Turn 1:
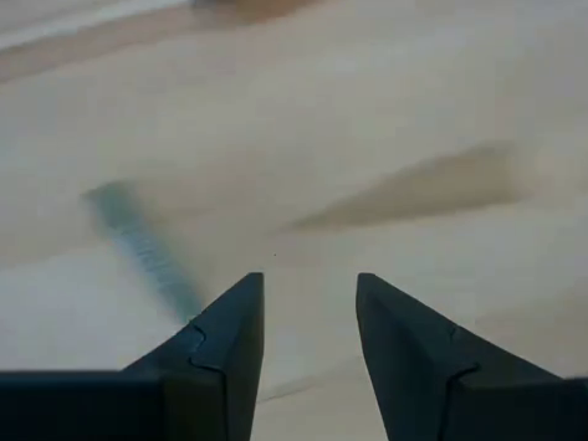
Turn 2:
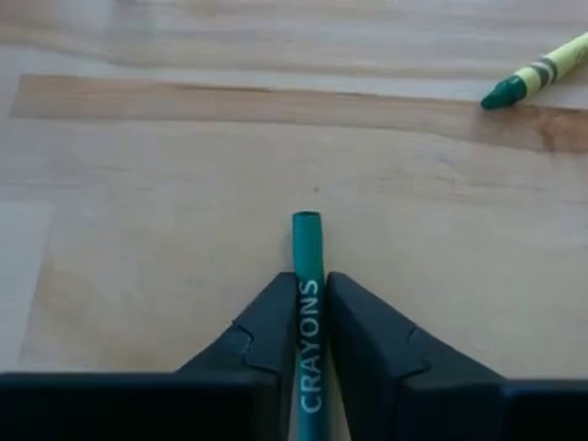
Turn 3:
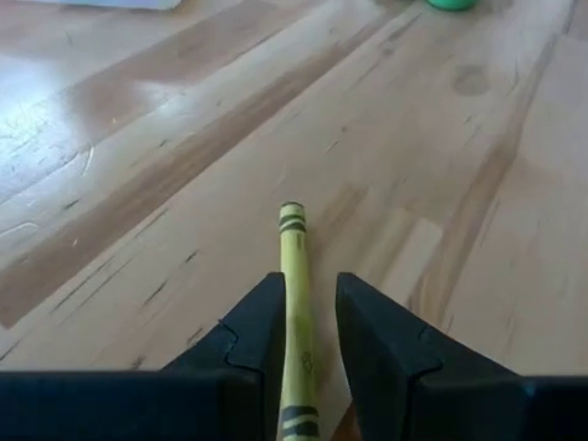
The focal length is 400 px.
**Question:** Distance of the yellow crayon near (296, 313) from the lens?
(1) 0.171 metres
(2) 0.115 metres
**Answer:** 2

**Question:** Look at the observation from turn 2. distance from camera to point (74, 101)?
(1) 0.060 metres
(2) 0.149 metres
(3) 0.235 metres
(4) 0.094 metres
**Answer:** 4

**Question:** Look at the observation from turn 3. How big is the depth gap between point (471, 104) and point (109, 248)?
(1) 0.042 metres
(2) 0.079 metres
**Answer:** 2

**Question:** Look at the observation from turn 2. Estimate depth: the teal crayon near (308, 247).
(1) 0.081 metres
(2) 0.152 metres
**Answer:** 1

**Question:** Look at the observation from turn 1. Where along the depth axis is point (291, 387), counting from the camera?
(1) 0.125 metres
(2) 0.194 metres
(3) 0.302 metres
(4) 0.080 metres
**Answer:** 2

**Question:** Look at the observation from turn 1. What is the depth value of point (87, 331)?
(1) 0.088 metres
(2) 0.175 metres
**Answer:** 2

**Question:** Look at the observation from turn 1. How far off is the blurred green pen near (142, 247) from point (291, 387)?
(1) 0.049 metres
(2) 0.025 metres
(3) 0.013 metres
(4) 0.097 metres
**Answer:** 4

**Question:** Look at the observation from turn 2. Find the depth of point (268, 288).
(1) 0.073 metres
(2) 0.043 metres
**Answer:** 1

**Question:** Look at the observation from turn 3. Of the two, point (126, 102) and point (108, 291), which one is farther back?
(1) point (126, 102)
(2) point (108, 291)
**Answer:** 1

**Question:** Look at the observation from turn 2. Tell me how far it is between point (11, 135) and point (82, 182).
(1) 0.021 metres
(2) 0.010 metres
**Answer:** 1

